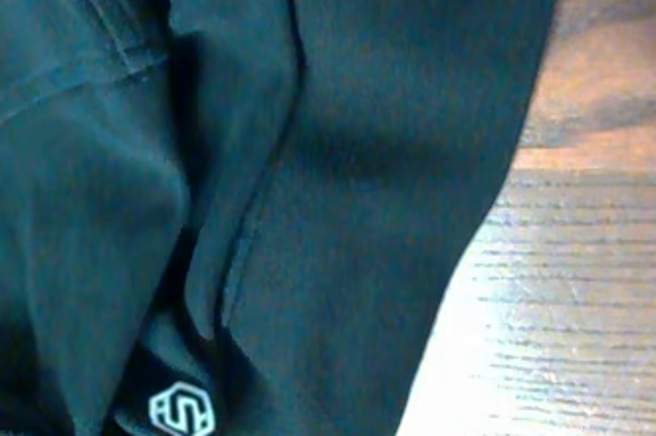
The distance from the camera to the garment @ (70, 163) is 18.4 cm.
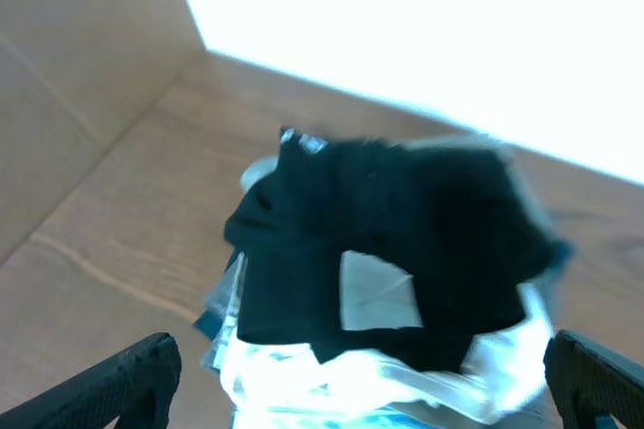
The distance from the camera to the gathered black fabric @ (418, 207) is 30.1 cm.
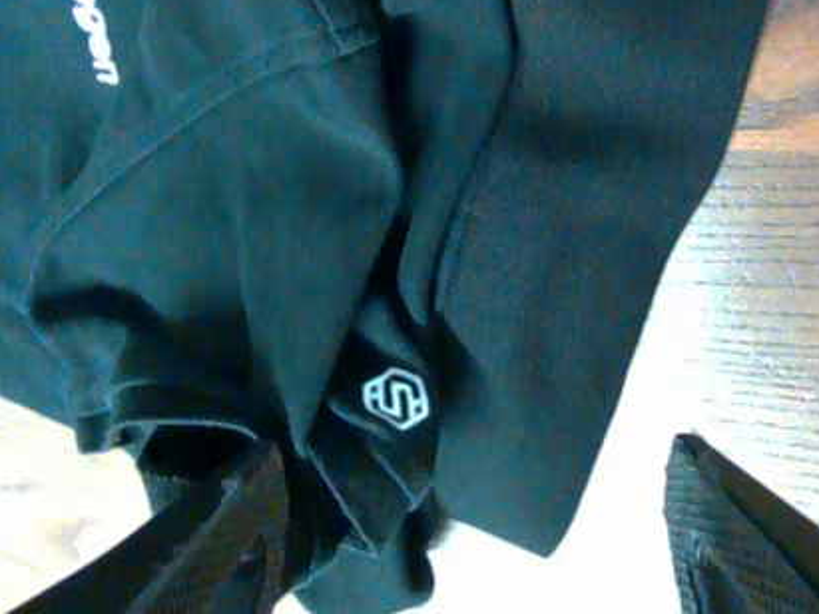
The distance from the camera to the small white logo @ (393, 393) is 18.3 cm.
